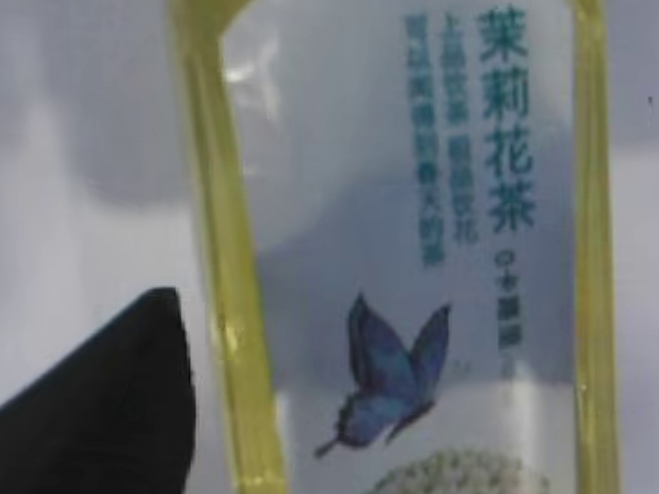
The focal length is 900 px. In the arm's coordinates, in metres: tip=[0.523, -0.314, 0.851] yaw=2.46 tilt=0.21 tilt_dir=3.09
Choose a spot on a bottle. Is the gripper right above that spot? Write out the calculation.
Bottle: at (401, 174)
Where the gripper would land: (434, 310)
Offset right in the image ≈ -0.006 m
Offset up in the image ≈ 0.021 m
Image right, in the arm's axes = (cos(yaw), sin(yaw)) = (cos(2.46), sin(2.46)) = (-0.777, 0.630)
Image up, in the arm's axes = (-sin(yaw), cos(yaw)) = (-0.630, -0.777)
Move = offset right · image right + offset up · image up = -0.006 · (-0.777, 0.630) + 0.021 · (-0.630, -0.777) = (-0.009, -0.020) m
Goal = tip + move = (0.523, -0.314) + (-0.009, -0.020) = (0.514, -0.334) m
Length of the move = √((-0.009)² + (-0.020)²) = 0.022 m
Lined up (within 0.02 m)? 0.022 ≥ 0.02, so no
